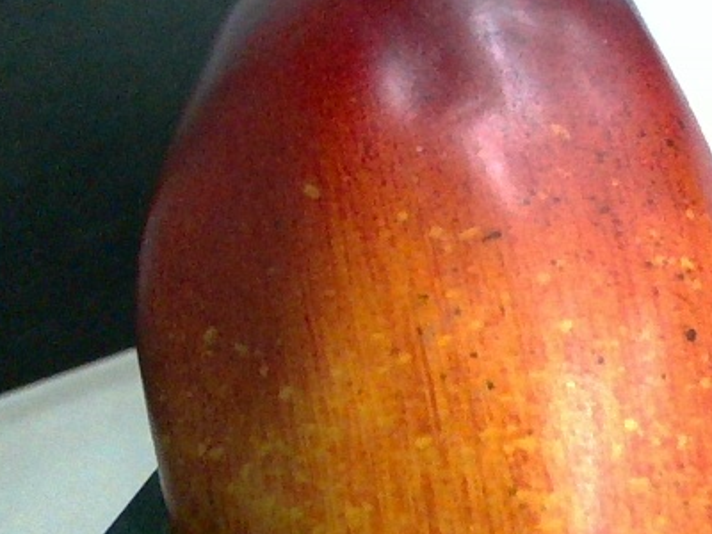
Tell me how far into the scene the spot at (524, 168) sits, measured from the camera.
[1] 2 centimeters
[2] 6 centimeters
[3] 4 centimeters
2
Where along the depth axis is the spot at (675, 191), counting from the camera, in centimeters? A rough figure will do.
6 centimeters
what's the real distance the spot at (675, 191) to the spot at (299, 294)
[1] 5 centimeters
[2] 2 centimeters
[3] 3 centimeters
3
